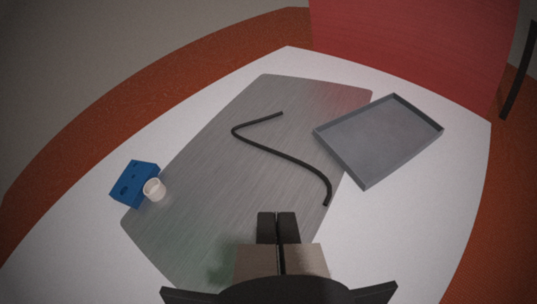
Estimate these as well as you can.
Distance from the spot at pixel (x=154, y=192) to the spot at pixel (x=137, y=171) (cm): 8.2 centimeters
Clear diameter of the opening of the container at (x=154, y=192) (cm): 3.0 centimeters
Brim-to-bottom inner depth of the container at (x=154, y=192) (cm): 1.5 centimeters
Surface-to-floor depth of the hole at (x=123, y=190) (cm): 0.9 centimeters
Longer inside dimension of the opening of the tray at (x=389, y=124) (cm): 20.1 centimeters
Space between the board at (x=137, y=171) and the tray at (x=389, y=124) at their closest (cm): 28.4 centimeters
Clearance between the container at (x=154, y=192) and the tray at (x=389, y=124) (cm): 26.6 centimeters
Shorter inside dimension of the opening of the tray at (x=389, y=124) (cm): 12.8 centimeters
